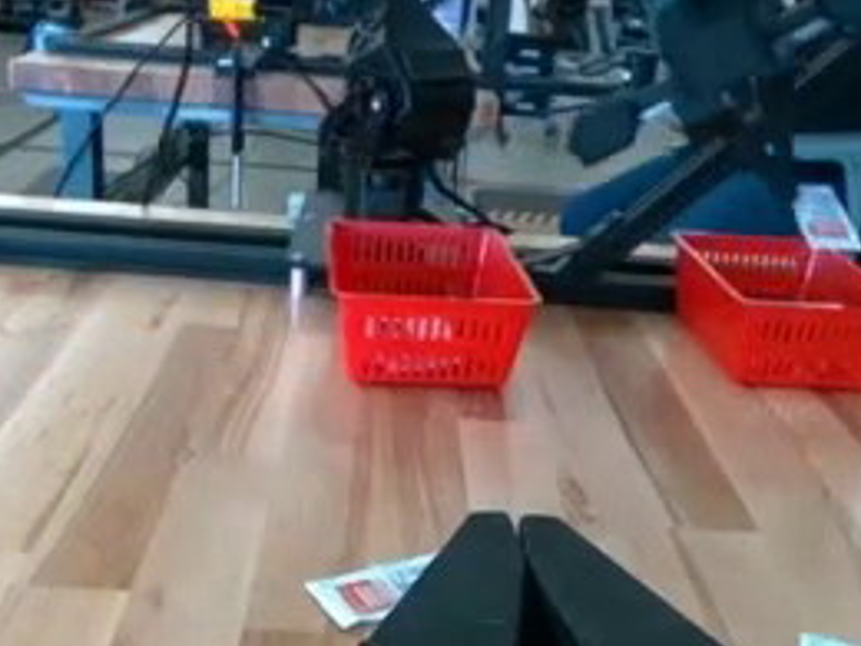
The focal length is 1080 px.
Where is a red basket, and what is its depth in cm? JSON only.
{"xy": [435, 266], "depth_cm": 71.3}
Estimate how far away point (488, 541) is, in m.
0.098
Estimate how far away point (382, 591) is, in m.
0.423
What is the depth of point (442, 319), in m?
0.596
